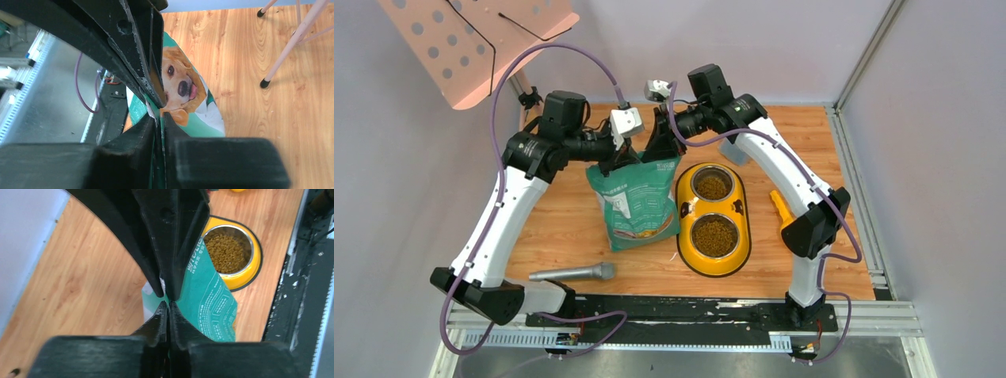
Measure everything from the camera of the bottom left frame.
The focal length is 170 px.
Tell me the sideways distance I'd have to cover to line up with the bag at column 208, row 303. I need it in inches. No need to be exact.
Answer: That's 2 in to the right.
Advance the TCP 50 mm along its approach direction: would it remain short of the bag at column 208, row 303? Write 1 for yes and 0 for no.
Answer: 0
